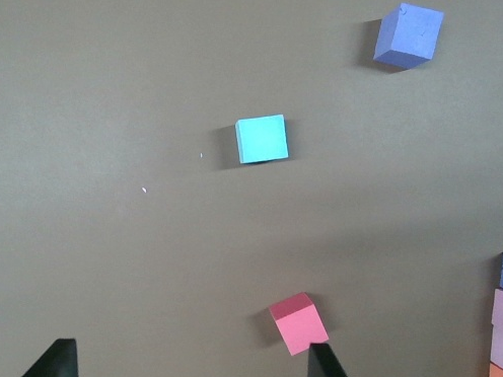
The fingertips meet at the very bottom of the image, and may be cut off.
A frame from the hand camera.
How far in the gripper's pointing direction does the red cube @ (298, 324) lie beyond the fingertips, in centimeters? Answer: Roughly 39.2 cm.
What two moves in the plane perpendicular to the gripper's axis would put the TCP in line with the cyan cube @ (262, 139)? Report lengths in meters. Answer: It's 0.069 m right and 0.131 m up in the gripper's frame.
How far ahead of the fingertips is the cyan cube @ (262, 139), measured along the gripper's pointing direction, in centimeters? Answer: The cyan cube @ (262, 139): 38.3 cm.
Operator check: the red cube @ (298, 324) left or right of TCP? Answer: I'd say right.
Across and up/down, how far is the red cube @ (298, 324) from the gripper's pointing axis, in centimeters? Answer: In the gripper's own frame, pointing the fingers straight at the red cube @ (298, 324) calls for a shift of 12.6 cm right and 13.2 cm down.
